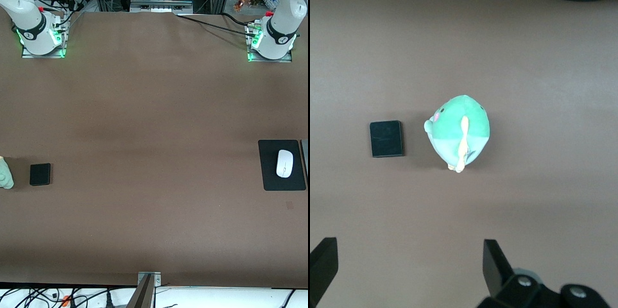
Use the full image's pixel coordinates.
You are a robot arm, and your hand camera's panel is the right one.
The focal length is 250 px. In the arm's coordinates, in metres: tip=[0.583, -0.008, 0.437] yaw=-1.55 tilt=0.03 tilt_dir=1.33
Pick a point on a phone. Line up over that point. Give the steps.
Phone: pixel (386, 139)
Where the gripper would land: (428, 159)
Error right in the image ≈ -0.095 m
Error up in the image ≈ 0.053 m
Image right, in the arm's axes = (cos(yaw), sin(yaw)) = (cos(-1.55), sin(-1.55)) = (0.021, -1.000)
Image up, in the arm's axes = (-sin(yaw), cos(yaw)) = (1.000, 0.021)
Move = error right × image right + error up × image up = -0.095 × (0.021, -1.000) + 0.053 × (1.000, 0.021) = (0.051, 0.096) m
Target = tip + move = (0.583, -0.008) + (0.051, 0.096) = (0.634, 0.088) m
Distance to move = √(0.051² + 0.096²) = 0.109 m
Lined up before moving (within 0.02 m)? 0.109 ≥ 0.02, so no
